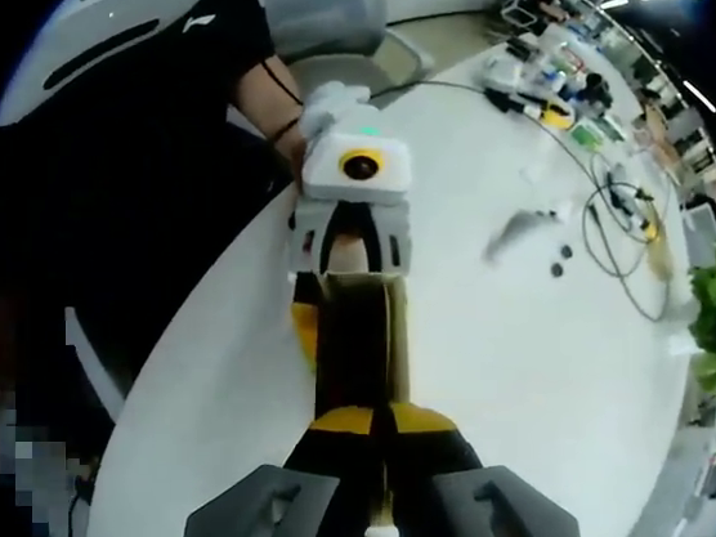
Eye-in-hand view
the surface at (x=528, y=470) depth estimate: 232 millimeters
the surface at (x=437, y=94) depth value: 398 millimeters
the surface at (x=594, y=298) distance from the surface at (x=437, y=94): 443 millimeters
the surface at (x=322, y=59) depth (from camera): 915 millimeters
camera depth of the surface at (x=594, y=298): 323 millimeters
